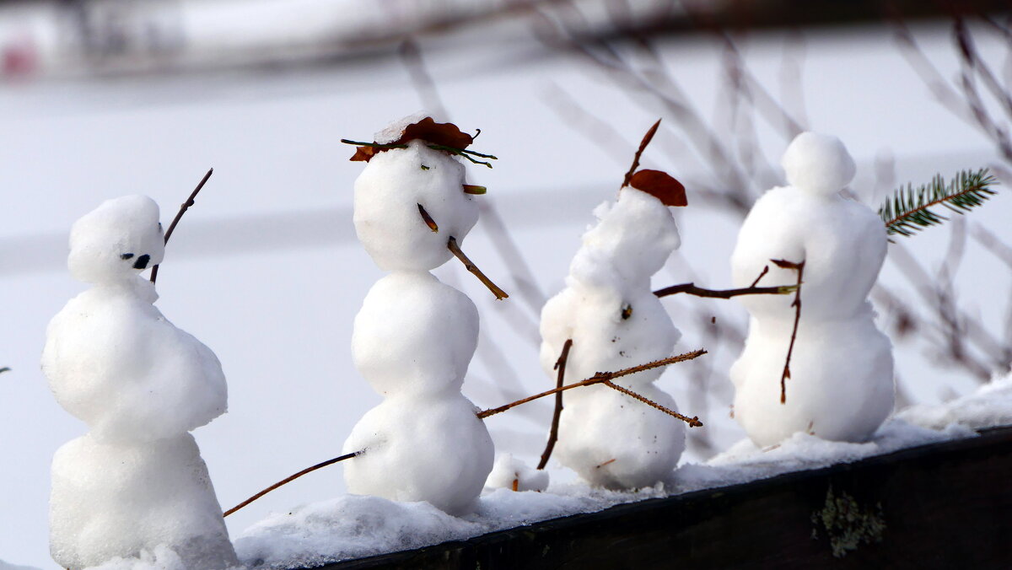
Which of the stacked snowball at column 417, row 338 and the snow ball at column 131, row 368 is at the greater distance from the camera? The stacked snowball is further.
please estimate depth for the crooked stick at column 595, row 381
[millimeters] Roughly 782 millimeters.
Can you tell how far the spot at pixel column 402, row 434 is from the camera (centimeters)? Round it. Close to 77 centimeters.
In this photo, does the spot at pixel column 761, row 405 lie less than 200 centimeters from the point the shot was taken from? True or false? True
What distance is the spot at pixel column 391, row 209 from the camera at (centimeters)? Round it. 78 centimeters or so.
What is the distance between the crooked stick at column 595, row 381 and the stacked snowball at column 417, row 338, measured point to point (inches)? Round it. About 4 inches apart.
